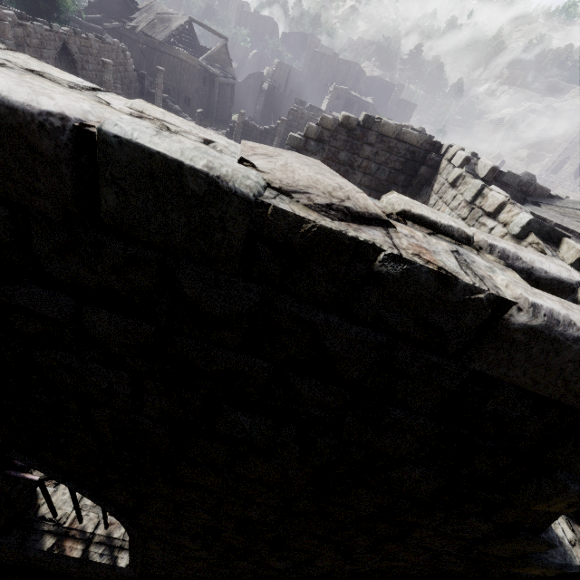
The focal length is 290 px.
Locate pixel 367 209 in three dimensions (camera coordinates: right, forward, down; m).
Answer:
(0.31, 1.16, -0.32)

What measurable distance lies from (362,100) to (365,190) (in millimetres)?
46494

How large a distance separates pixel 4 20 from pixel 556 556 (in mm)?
23004

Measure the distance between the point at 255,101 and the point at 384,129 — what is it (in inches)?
1790

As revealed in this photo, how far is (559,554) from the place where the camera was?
2.25 meters

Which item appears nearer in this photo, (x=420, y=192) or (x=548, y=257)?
(x=548, y=257)

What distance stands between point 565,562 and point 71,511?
5.93 meters

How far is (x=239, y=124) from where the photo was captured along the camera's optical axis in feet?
80.1

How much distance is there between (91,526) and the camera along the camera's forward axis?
14.0ft

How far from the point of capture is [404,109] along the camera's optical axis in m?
69.0

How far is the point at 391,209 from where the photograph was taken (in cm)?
146

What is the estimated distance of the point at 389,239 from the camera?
1.11 metres

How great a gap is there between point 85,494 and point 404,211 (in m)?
3.41

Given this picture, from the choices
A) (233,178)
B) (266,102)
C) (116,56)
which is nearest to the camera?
(233,178)

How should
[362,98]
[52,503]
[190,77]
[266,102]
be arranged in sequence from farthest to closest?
1. [362,98]
2. [266,102]
3. [190,77]
4. [52,503]

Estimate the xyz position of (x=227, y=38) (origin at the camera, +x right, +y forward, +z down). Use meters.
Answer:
(-7.10, 32.69, -28.35)

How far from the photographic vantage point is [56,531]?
414 centimetres

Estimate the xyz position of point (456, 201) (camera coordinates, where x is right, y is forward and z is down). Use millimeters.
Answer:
(4252, 7414, -2259)

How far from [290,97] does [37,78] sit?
2666 inches

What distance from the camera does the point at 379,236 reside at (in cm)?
110

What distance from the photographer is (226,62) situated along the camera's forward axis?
35.5 m

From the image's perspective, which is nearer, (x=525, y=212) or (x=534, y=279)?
(x=534, y=279)

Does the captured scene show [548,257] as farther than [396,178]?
No
